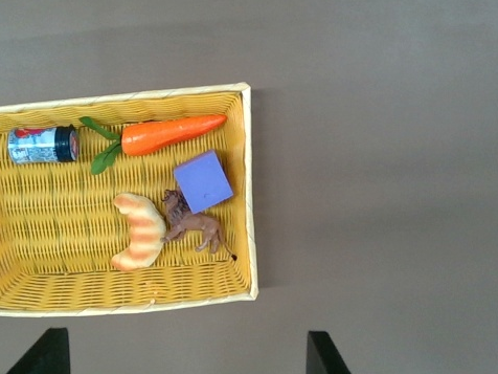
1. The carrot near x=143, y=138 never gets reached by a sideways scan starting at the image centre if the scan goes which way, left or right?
right
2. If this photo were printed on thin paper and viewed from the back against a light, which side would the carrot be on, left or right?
right
